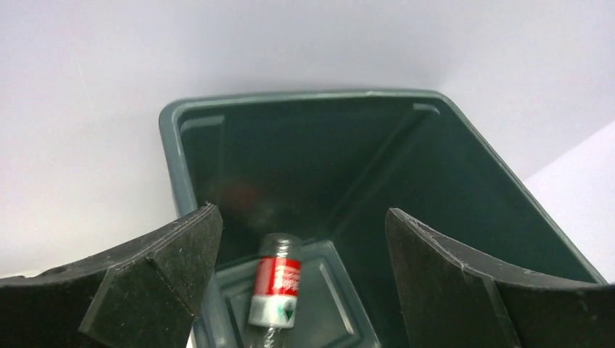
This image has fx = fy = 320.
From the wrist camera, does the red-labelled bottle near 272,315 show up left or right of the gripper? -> left
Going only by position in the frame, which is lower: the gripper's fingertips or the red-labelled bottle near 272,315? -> the red-labelled bottle near 272,315
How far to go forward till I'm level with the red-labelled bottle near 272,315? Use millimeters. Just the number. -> 42
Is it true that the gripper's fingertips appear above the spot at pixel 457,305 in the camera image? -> yes
